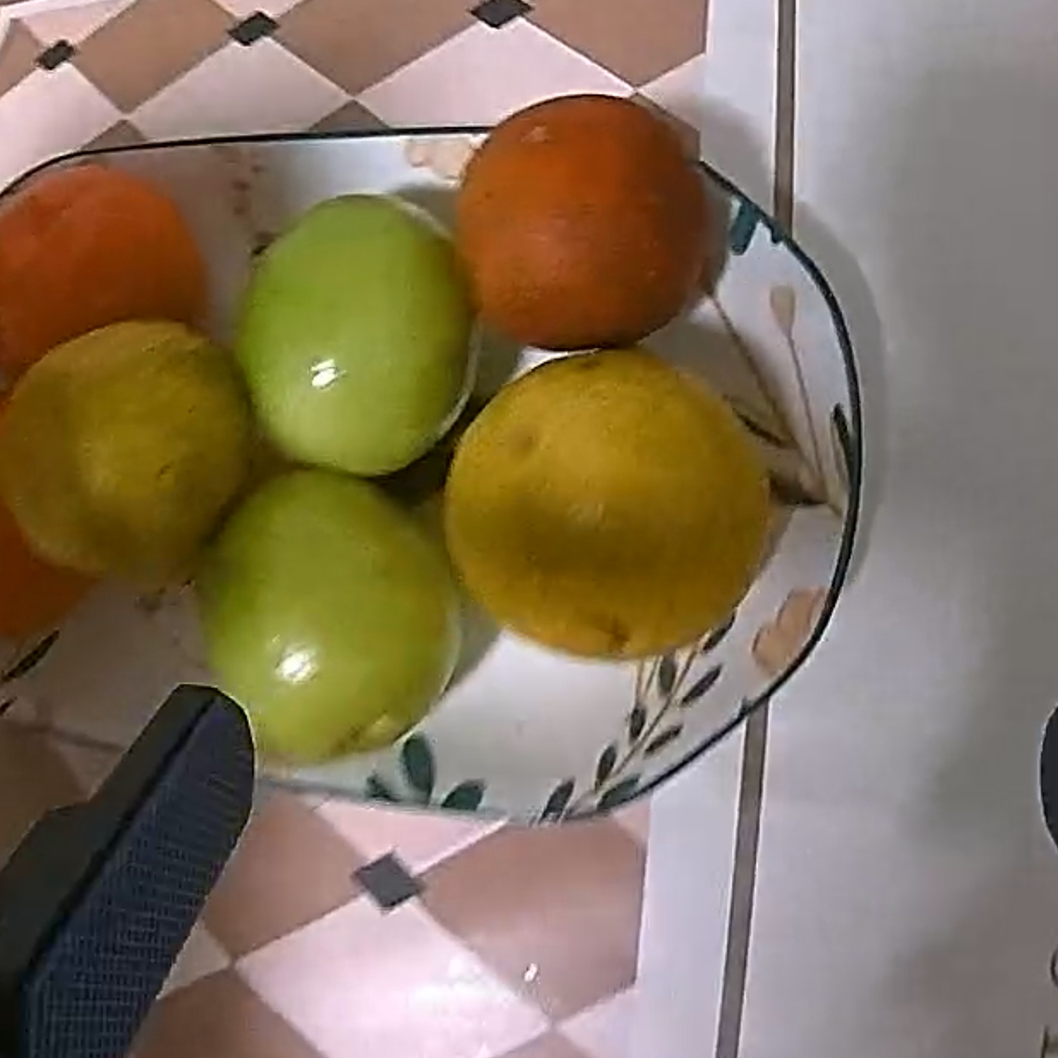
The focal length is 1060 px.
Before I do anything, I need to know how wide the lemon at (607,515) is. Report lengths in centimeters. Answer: Approx. 5.9 centimeters
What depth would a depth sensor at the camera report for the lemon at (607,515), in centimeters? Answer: Approx. 18.1 centimeters
